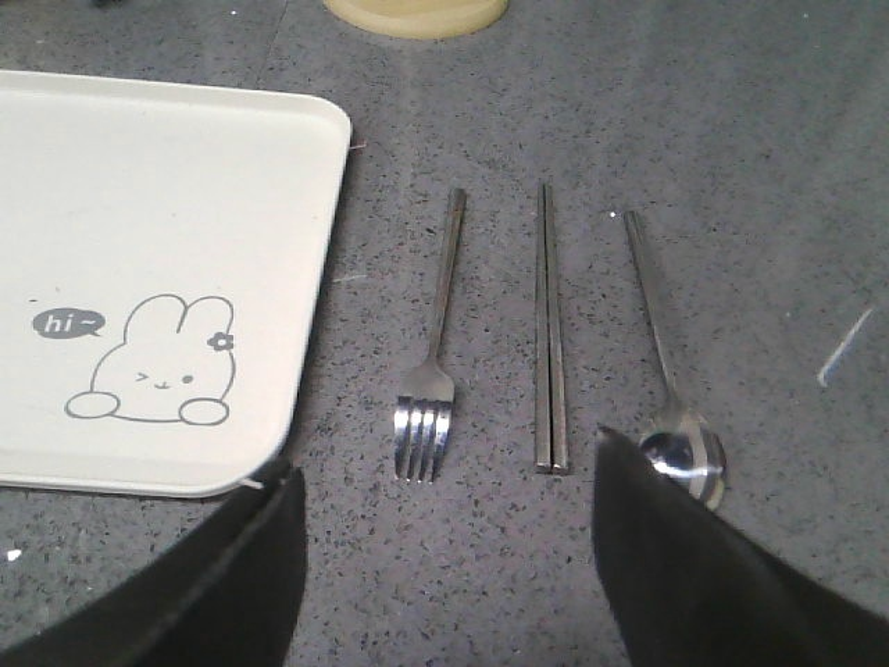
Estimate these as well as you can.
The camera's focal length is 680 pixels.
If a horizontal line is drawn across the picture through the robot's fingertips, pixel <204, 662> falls below it.
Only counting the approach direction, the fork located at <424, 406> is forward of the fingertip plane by 17 cm.
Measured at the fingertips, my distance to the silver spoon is 21 cm.
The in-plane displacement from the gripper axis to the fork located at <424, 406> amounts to 1 cm left and 7 cm down.
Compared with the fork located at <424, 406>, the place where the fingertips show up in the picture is lower.
